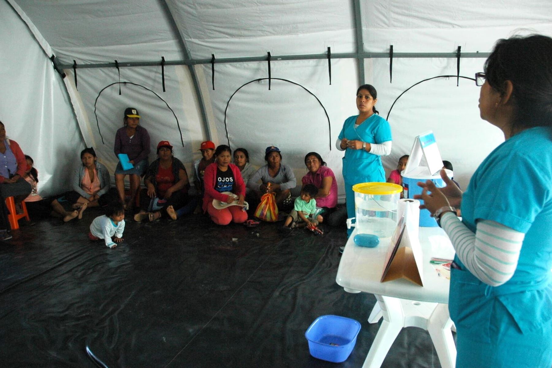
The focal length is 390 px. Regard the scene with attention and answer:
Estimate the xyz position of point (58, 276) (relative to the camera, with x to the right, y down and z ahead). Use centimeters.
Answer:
(-192, 82, 347)

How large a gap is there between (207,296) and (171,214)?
7.90ft

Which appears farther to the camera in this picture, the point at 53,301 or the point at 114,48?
the point at 114,48

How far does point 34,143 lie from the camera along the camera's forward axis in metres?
5.79

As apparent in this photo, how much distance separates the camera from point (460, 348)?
43.7 inches

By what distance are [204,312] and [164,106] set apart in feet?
12.6

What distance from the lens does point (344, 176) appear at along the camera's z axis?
354cm

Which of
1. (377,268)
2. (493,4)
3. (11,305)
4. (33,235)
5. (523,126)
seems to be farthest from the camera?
(33,235)

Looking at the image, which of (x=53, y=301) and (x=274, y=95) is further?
(x=274, y=95)

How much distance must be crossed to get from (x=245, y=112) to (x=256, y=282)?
292 centimetres

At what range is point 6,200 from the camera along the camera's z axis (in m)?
4.90

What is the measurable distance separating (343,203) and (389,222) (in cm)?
336

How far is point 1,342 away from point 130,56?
13.6ft

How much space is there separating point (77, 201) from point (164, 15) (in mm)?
2971

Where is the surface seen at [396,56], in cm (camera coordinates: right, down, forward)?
(139, -147, 453)

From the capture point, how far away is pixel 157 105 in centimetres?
584

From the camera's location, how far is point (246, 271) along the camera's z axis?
3472 millimetres

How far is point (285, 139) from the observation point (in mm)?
5465

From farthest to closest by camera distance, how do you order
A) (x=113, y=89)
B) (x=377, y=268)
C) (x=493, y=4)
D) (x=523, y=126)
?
(x=113, y=89), (x=493, y=4), (x=377, y=268), (x=523, y=126)

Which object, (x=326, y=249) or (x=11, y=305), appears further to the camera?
(x=326, y=249)

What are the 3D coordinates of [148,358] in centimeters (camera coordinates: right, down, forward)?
(-75, 103, 231)

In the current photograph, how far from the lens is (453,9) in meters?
4.03

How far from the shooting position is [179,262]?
374cm
